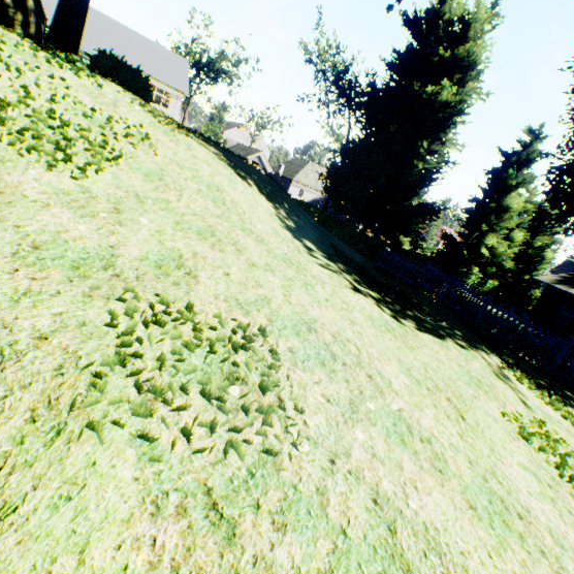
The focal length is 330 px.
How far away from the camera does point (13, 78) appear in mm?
5002

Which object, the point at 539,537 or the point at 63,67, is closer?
the point at 539,537

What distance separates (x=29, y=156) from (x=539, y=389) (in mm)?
9202

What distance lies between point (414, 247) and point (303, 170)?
35.1 m

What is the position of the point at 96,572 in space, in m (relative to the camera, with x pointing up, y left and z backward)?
(-1.01, 0.67, -1.22)

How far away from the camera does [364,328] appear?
4.45 meters

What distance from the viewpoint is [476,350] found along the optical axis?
21.2ft

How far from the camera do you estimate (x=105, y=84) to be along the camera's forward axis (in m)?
7.48

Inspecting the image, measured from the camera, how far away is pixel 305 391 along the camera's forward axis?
2.58 m

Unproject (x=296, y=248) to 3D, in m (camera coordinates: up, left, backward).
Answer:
(0.79, -0.21, -6.68)

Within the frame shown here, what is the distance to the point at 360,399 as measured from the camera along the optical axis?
9.20 feet

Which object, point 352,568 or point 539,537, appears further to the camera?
point 539,537

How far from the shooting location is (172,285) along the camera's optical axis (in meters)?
3.07

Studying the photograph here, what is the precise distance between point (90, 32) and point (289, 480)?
4984 cm

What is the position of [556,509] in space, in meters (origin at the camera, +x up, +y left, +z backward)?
(-2.00, -2.43, -2.89)

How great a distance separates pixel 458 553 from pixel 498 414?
2656 mm

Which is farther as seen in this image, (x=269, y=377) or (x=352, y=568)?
(x=269, y=377)

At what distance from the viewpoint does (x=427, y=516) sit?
2089 mm

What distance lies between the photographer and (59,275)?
2469 millimetres

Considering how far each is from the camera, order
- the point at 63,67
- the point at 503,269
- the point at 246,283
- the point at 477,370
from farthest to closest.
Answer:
the point at 503,269 → the point at 63,67 → the point at 477,370 → the point at 246,283

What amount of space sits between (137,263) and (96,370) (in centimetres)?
144

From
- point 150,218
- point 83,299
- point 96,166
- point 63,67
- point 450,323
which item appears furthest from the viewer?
point 450,323

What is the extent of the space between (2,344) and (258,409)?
1427 millimetres
